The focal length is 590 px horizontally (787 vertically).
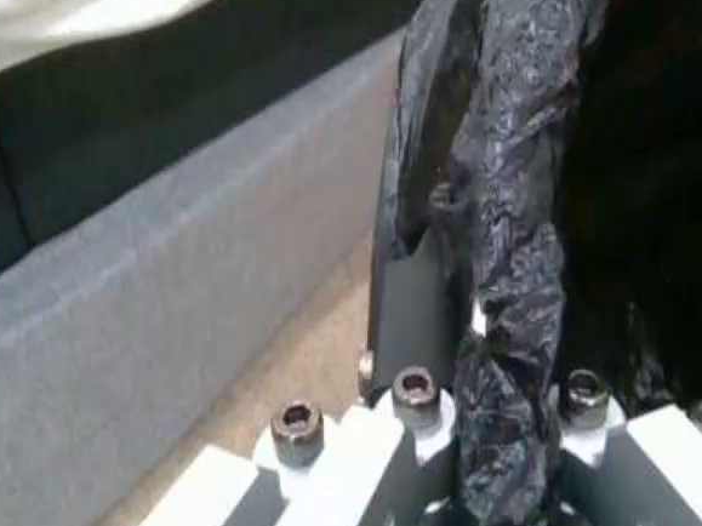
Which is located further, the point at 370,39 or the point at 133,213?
the point at 370,39

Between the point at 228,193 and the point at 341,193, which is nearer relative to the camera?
the point at 228,193

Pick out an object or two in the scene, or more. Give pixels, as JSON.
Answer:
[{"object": "black bag", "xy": [520, 163]}]

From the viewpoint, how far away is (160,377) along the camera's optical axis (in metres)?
0.521

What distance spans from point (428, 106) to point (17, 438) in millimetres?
412

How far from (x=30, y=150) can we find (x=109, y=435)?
18.9 cm

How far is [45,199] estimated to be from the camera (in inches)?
16.69

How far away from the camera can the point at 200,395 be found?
22.53 inches

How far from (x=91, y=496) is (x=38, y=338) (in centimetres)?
13.8

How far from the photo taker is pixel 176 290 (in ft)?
1.638

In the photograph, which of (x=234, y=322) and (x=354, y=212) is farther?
(x=354, y=212)

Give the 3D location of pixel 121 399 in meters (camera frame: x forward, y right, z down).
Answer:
(0.498, -0.181, 0.082)

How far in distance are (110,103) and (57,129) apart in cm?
3.6

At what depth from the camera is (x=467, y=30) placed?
129 mm

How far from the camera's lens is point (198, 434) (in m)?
0.577

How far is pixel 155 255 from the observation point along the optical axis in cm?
47.1

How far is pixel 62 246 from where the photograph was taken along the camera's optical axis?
1.445 ft

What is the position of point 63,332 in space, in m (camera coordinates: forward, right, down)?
(0.436, -0.198, 0.036)
